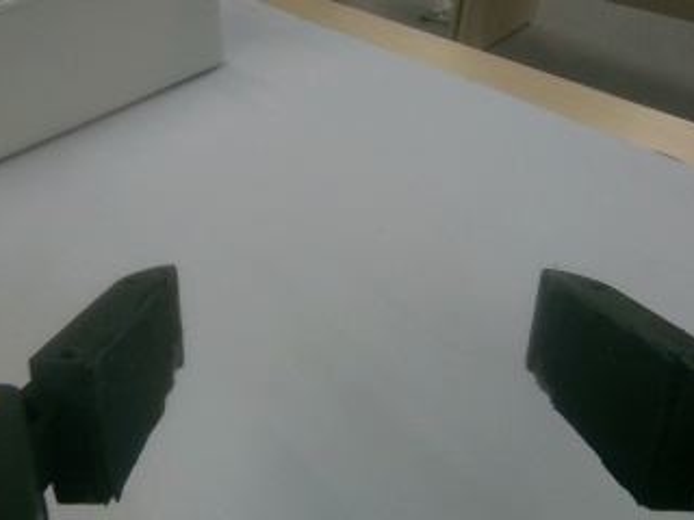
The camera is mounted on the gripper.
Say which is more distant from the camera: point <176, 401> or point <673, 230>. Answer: point <673, 230>
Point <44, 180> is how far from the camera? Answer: about 30.3 centimetres
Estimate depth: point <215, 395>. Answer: about 20.8 centimetres
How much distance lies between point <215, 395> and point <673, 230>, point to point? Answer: about 26.7 centimetres
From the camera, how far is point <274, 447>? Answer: about 19.4 centimetres
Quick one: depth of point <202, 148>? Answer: about 33.0 centimetres
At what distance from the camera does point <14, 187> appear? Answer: about 29.7 centimetres
